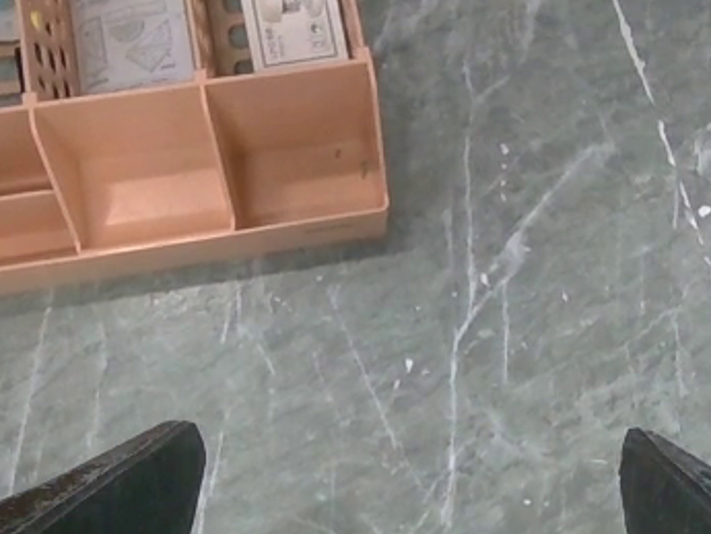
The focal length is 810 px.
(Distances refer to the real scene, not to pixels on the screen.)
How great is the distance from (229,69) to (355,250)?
13.0 cm

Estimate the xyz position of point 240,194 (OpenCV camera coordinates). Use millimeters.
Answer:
(-64, -40, 472)

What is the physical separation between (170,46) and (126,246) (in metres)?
0.127

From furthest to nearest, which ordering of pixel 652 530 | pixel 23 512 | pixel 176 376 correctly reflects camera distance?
pixel 176 376, pixel 652 530, pixel 23 512

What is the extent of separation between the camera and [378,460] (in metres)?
0.445

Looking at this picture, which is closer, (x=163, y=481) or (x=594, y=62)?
(x=163, y=481)

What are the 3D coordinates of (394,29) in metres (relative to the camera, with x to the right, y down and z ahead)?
(0.026, -0.146, 0.517)

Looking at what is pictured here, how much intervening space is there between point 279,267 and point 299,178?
54 mm

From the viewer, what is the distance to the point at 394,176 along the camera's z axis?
1.608 ft

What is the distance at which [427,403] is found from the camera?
45.3 centimetres

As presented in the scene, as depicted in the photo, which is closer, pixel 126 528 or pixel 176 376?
pixel 126 528

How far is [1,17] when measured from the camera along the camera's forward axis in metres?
0.491

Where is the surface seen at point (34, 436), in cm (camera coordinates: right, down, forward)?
(-17.4, 9.3, 45.2)

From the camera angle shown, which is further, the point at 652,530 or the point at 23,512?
the point at 652,530

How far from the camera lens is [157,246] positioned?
0.436 m

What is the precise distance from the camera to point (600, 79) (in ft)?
1.661

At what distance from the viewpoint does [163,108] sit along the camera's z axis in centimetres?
42.2

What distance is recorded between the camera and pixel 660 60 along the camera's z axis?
510 millimetres

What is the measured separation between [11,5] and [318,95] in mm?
191

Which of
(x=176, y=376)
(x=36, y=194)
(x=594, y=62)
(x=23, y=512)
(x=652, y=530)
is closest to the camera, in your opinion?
(x=23, y=512)

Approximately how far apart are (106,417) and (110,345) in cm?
4.0

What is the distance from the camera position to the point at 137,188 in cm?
46.4

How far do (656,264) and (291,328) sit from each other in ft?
0.723
